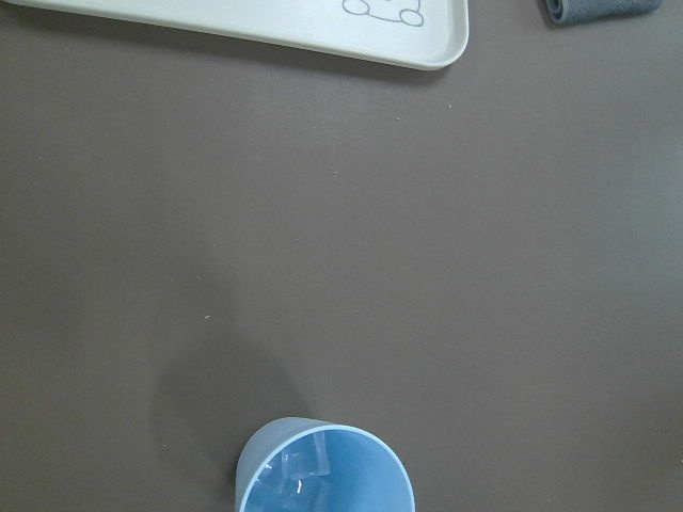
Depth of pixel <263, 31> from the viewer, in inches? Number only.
12.0
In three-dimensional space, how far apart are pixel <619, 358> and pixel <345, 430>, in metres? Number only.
0.249
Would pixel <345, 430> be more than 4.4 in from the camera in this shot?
yes
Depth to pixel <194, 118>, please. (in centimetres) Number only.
28.7
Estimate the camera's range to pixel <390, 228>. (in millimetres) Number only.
318
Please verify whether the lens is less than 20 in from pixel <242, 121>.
yes
